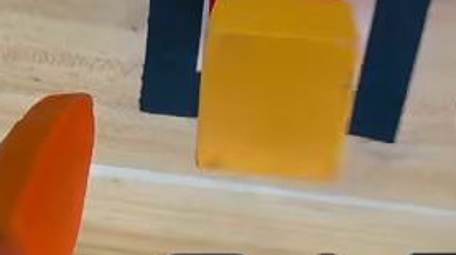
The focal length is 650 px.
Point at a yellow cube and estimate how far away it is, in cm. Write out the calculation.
Pixel: (279, 48)
Edges: (203, 76), (353, 92)
Size in the image = sqrt((353 - 203)^2 + (92 - 76)^2) = 151 px
True size: about 3.8 cm
Distance from the camera = focal length * true size / size in the image = 650 * 3.8 / 151 = 16.4 cm
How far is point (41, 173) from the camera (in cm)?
10.8
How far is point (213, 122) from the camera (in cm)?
16.6
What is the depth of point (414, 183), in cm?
26.3
